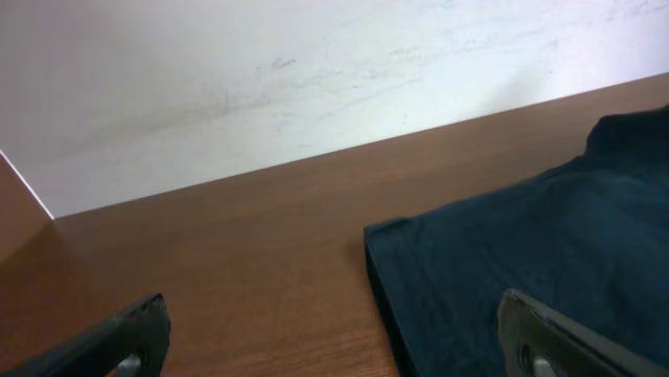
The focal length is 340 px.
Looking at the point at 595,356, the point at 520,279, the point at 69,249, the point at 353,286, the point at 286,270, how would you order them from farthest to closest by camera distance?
the point at 69,249, the point at 286,270, the point at 353,286, the point at 520,279, the point at 595,356

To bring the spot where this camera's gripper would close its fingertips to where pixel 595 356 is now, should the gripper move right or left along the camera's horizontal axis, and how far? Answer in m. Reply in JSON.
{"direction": "right", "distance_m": 0.048}

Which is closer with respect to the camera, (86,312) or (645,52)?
(86,312)

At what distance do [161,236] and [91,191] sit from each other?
25.5 cm

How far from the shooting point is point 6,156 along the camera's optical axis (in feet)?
1.978

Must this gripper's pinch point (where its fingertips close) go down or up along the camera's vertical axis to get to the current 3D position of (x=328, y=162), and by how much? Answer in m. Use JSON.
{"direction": "up", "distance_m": 0.080}

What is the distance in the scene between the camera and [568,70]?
0.589 m

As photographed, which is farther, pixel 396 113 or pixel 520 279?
pixel 396 113

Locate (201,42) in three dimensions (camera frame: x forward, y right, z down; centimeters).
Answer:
(53.2, -21.3, -23.2)

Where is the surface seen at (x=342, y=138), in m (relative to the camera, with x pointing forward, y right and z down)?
(0.626, 0.011, -0.093)

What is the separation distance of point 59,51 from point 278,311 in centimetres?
54.1

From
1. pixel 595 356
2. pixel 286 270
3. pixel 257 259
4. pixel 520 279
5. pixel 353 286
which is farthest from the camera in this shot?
pixel 257 259

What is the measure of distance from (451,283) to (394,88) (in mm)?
379

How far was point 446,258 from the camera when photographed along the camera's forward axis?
34.1 centimetres

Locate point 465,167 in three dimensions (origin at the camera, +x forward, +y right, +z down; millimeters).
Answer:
(484, 185, -32)

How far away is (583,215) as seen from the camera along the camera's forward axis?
1.123ft

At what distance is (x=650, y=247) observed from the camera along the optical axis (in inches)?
11.53

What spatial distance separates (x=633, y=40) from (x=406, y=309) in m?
0.632

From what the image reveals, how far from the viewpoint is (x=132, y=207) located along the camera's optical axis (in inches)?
24.53

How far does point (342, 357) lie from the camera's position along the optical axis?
273 mm

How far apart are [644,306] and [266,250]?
0.359 metres

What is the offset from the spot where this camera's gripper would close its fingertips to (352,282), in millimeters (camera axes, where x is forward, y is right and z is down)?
(247, 18, 60)

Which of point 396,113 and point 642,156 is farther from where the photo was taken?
point 396,113

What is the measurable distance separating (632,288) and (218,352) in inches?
13.72

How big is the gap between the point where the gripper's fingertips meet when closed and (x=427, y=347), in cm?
20.4

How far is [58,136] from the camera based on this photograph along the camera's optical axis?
0.590 meters

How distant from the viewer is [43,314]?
41.0cm
